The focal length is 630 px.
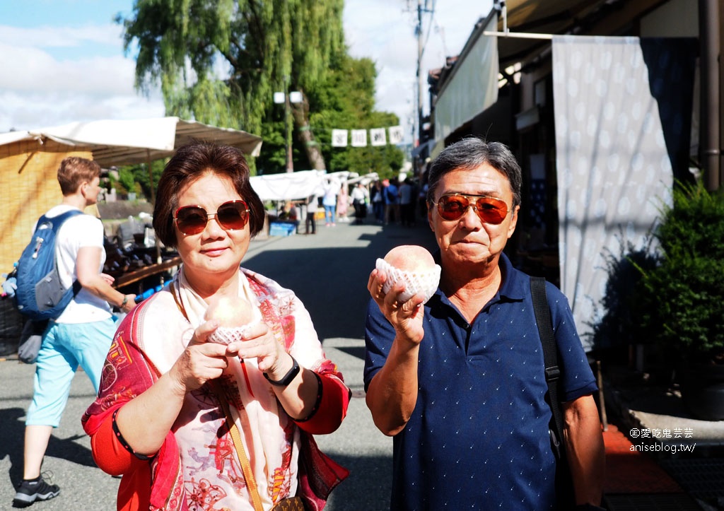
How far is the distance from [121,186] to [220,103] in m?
40.7

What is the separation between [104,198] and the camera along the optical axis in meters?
21.2

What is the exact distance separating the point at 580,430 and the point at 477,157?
0.92 meters

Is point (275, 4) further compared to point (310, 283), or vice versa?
point (275, 4)

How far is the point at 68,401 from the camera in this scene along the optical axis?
5.87 meters

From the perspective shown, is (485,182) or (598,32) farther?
(598,32)

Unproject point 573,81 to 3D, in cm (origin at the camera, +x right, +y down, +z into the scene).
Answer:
(181, -149, 536)

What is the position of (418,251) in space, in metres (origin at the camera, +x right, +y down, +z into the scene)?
(0.14, -0.01, 1.59)

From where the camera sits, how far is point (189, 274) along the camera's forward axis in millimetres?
1850

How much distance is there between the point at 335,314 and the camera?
367 inches

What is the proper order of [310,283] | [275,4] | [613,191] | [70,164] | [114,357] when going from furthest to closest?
[275,4] > [310,283] > [613,191] > [70,164] > [114,357]

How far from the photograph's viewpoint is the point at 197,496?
1749mm

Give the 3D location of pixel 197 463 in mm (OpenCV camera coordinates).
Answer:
(-460, 581, 1750)

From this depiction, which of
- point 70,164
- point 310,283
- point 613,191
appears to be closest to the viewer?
point 70,164

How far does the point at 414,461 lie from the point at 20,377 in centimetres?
618

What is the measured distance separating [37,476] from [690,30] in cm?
663

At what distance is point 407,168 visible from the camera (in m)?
75.9

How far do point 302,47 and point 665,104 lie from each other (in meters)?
20.6

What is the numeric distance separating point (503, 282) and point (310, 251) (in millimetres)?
15644

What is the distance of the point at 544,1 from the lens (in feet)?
20.9

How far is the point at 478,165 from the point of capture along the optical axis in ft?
6.58

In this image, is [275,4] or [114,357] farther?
[275,4]

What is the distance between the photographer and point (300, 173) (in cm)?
2444
